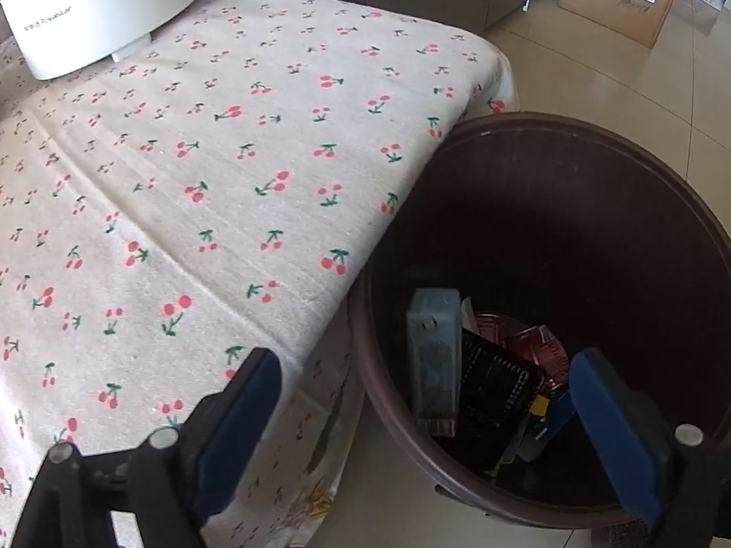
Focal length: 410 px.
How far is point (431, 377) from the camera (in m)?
0.34
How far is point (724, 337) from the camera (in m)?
0.21
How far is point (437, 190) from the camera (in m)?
0.27
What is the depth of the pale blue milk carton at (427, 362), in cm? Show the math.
Physical size ≈ 4.6 cm
Opposite edges: (408, 362), (461, 362)
Apparent size = 461 - 408 = 53 px
Depth = focal length × physical size / apparent size = 410 × 4.6 / 53 = 35.6 cm
